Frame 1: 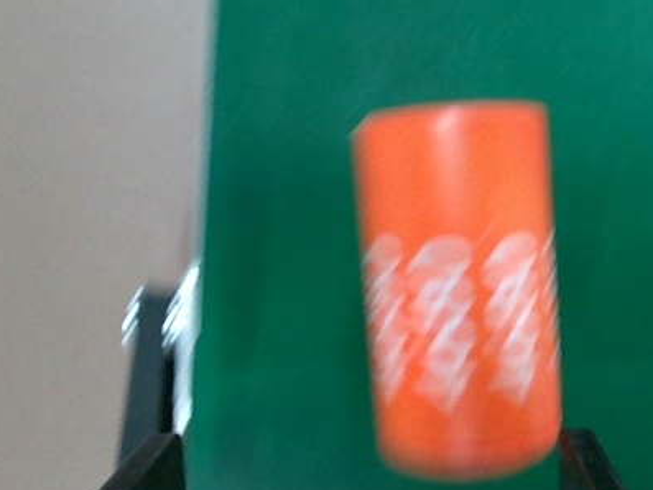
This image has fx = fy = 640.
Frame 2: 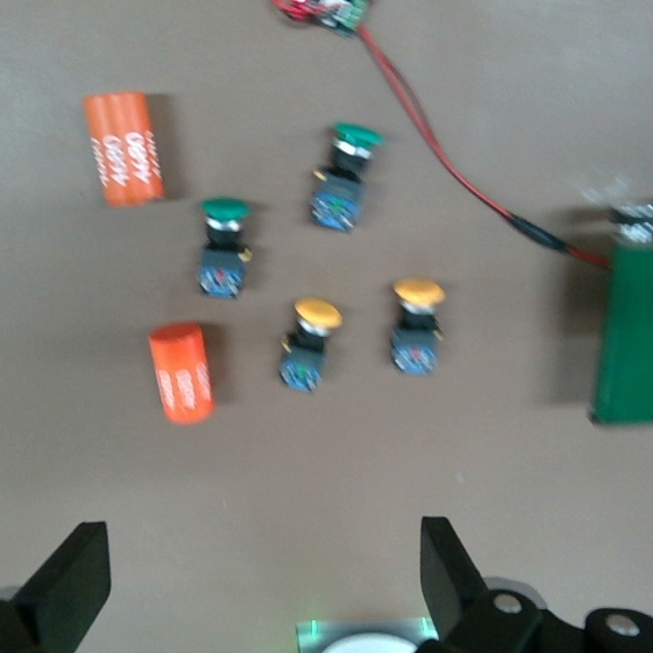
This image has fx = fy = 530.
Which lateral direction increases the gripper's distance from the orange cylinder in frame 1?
left

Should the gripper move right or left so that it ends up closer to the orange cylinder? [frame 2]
left

